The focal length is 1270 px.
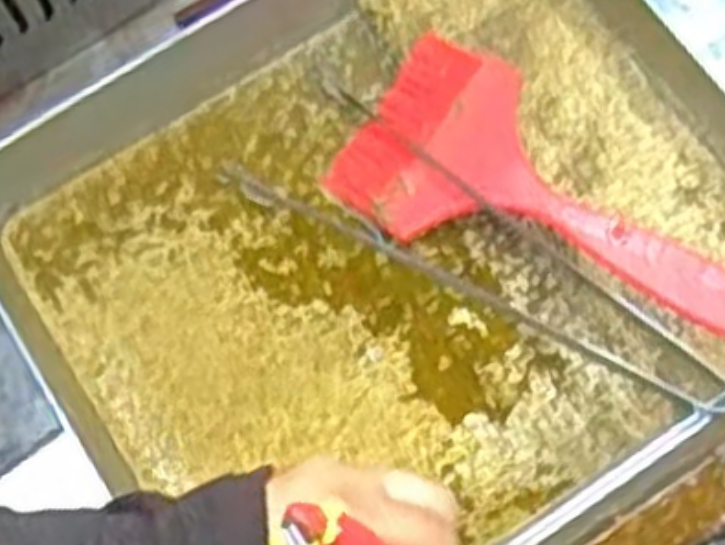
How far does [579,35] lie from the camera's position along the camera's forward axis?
0.643 m

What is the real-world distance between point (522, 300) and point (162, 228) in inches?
7.22

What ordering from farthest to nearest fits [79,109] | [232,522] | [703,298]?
[79,109]
[703,298]
[232,522]

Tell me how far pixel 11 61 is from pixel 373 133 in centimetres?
19.4

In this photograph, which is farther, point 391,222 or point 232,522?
point 391,222

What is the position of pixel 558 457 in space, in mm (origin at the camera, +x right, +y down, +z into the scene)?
(91, 86, 584)

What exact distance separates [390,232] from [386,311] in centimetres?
3.9

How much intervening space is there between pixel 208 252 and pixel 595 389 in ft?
0.660

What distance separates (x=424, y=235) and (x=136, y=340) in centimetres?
14.9

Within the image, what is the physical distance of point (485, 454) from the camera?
0.586 meters

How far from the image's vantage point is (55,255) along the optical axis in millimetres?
642

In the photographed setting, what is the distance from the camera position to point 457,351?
0.604m

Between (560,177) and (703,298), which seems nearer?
(703,298)

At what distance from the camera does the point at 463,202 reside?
2.008 feet

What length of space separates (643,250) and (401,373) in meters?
0.128

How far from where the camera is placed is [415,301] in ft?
2.007

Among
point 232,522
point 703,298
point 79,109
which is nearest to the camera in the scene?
point 232,522

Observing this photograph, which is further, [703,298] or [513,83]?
[513,83]

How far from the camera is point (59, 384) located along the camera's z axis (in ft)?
2.005

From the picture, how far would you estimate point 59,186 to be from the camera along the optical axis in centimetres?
64.7

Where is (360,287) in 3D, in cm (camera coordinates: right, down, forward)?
(-0.1, 0.7, 61.6)

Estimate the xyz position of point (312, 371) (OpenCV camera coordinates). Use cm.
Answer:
(-2.4, 4.7, 60.7)

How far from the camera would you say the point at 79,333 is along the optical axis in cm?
62.2
